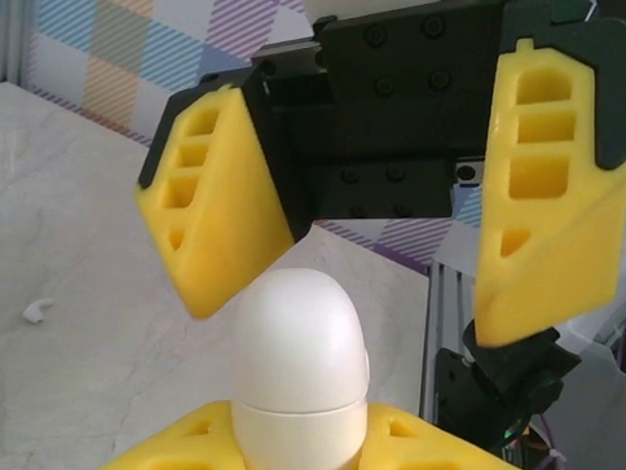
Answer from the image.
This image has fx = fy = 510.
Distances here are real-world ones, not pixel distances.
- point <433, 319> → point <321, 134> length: 21 inches
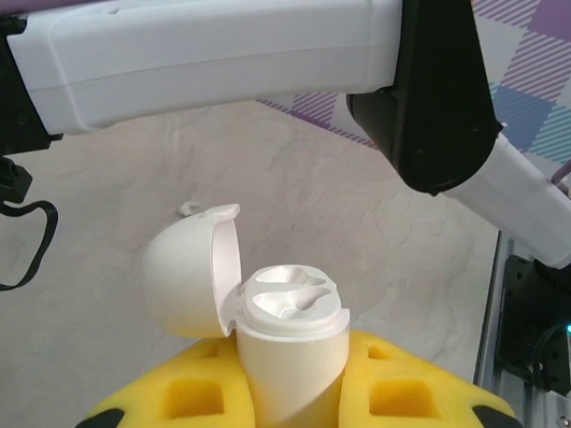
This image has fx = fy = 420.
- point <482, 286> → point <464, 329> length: 3 inches
